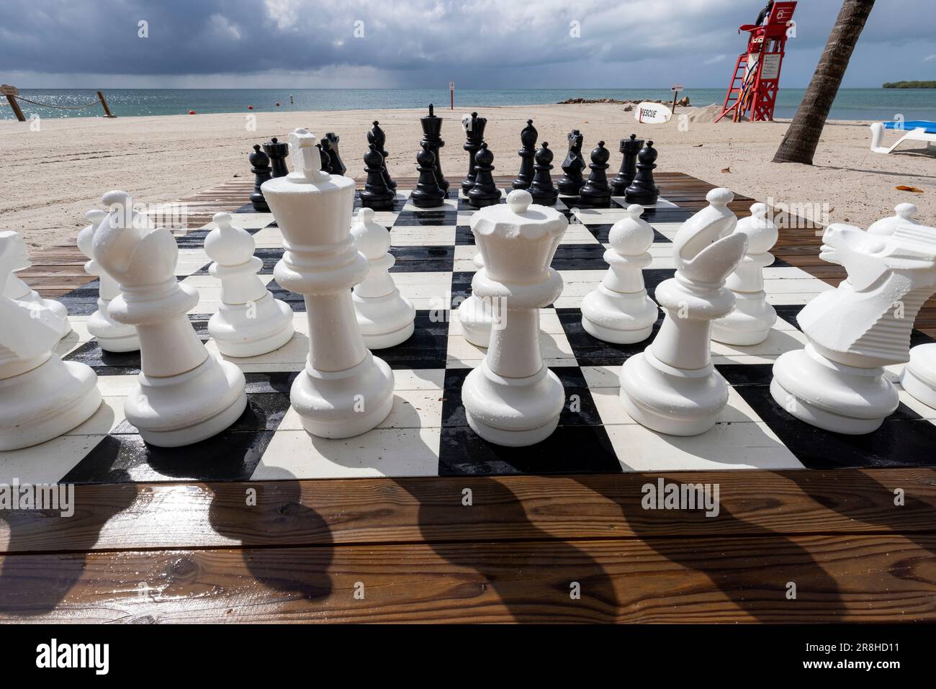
Relative to the camera, is the black chess piece at <434, 144> nearer than the spot at pixel <382, 345>? True or false?
false

What distance is the white chess piece at <327, 292> from the camera at? [m] Leave out the unit.
1.36

How far off is the white chess piece at <327, 292> from the black chess piece at <434, 144>? [m] Leave out the unit.
2.20

What's the distance from my viewpoint to the spot at pixel <924, 427>? [m] Leave out the unit.
1.46

